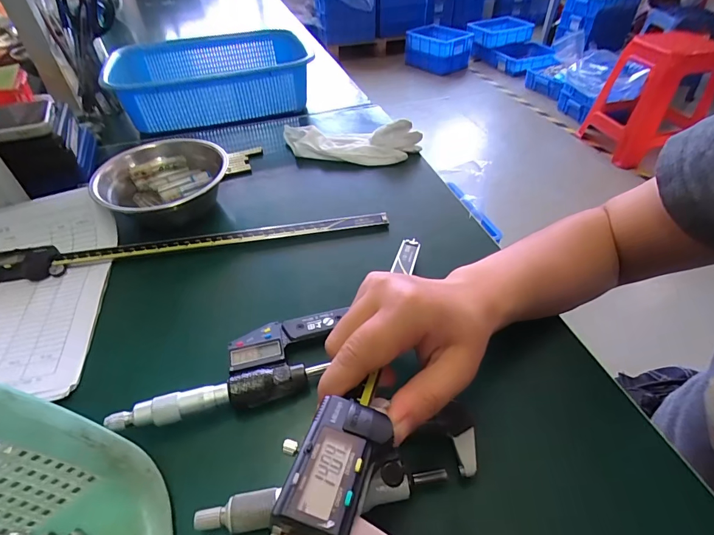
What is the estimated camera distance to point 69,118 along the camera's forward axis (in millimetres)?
437

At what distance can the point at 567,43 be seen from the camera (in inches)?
87.62

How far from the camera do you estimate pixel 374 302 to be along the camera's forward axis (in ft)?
0.687

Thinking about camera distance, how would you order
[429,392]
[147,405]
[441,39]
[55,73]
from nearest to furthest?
[429,392]
[147,405]
[55,73]
[441,39]

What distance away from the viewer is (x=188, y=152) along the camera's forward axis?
426 mm

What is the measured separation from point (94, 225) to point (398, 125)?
0.346 metres

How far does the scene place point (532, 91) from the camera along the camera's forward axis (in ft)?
7.426

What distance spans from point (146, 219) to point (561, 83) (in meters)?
2.352

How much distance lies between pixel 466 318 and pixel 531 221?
1.728 metres

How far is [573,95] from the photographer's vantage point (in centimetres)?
200.6

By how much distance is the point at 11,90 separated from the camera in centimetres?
50.1

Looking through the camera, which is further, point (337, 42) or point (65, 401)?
point (337, 42)

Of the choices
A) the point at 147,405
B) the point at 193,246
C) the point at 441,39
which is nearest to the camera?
the point at 147,405

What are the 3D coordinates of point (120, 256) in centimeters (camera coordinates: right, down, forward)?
(-21.7, -1.0, 36.1)

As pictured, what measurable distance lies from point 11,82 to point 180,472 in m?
0.564

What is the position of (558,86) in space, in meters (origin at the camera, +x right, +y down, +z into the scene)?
(1.088, -0.976, 2.119)

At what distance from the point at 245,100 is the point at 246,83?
1.08 inches

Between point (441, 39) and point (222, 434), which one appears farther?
point (441, 39)

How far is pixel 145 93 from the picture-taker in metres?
0.478

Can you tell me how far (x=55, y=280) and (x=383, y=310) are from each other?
314 mm

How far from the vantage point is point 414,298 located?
0.659ft

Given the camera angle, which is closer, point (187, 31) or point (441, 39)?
point (187, 31)

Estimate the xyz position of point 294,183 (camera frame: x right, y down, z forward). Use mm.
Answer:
(-75, -101, 472)
